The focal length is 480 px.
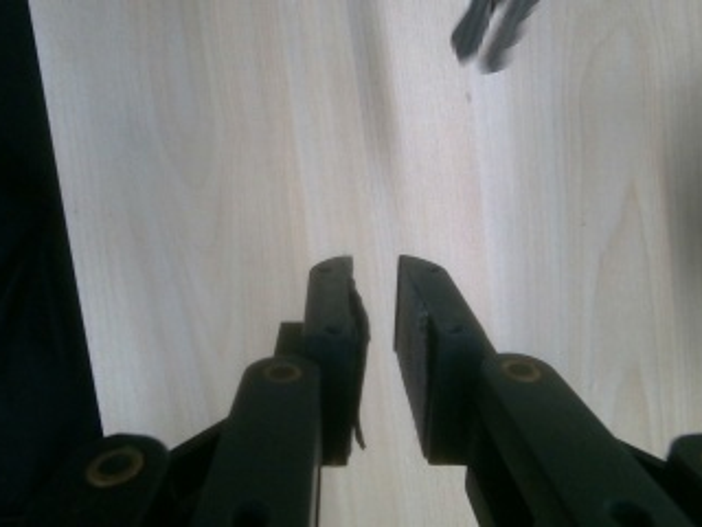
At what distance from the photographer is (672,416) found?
23.4 cm

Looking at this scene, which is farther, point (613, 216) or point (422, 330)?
point (613, 216)

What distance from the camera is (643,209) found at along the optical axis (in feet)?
0.72

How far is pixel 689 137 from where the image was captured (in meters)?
0.22

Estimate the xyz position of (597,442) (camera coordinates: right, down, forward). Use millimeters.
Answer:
(29, 21, 58)

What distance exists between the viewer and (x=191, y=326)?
0.21 metres

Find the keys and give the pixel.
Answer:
(490, 29)

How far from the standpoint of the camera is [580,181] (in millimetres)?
216

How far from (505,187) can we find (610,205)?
0.05 metres

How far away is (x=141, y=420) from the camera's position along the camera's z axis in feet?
0.72

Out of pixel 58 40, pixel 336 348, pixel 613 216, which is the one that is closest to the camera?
pixel 336 348

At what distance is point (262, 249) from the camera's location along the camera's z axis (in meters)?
0.21

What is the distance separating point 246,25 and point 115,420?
7.39 inches

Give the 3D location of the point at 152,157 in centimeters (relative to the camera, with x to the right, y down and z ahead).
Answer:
(-8.6, -4.6, 20.3)

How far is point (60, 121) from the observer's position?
19.8 cm

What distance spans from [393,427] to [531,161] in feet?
0.45

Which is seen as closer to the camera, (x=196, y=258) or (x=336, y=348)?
(x=336, y=348)

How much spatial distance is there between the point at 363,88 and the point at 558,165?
0.09 meters
